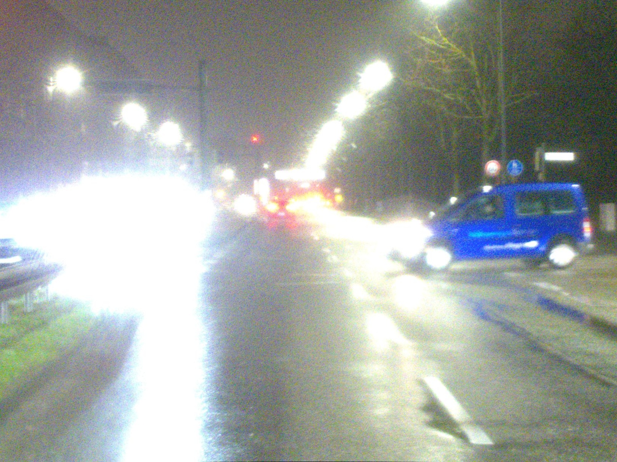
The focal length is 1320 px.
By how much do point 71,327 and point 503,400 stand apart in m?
5.20

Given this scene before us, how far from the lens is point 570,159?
46.0m

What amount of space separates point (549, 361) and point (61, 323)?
200 inches

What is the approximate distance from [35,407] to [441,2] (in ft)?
157

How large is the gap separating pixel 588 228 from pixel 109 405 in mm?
18701

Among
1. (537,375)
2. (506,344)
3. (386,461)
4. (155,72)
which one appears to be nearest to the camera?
(386,461)

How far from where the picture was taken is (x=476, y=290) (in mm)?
21791

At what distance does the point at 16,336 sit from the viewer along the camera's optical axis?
40.6 ft

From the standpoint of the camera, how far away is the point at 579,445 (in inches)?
336

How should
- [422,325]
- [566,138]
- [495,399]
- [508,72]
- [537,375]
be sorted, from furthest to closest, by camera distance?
1. [508,72]
2. [566,138]
3. [422,325]
4. [537,375]
5. [495,399]

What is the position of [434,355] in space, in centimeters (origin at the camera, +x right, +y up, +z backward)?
(127, -125, -1333)

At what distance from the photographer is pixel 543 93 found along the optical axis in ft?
182

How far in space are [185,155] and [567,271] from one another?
696 inches

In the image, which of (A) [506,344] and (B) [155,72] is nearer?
(A) [506,344]

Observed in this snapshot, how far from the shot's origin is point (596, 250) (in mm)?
27532

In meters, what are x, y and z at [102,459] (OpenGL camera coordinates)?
(-1.25, -1.38, -8.01)

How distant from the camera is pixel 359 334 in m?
15.1

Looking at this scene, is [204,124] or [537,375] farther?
[204,124]

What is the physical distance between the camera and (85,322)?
14.4 meters

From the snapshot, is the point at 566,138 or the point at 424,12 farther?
the point at 424,12

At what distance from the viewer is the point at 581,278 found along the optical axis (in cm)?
2443

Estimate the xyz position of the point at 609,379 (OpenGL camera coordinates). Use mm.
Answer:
(2612, -1284, -11490)

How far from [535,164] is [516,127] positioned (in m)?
1.65
